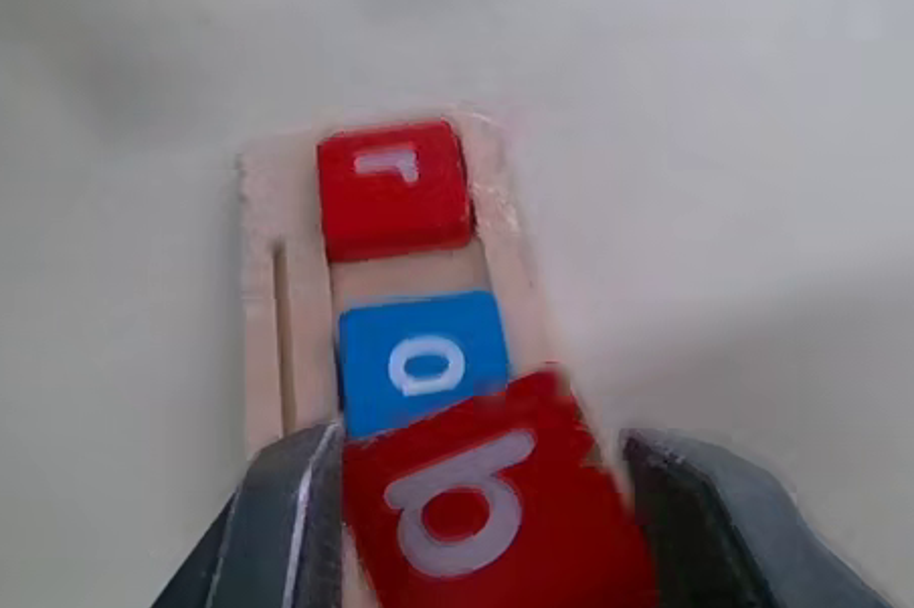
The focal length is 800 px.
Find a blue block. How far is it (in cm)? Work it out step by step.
Position in the image: (419, 356)
Endpoints: (341, 375), (505, 347)
Size in pixels = sqrt((505 - 341)^2 + (375 - 347)^2) = 166 px
Real size: about 3.1 cm
Distance from the camera = focal length * real size / size in pixels = 800 * 3.1 / 166 = 14.9 cm
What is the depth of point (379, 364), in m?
0.148
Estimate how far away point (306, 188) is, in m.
0.182
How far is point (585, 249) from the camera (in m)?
0.180
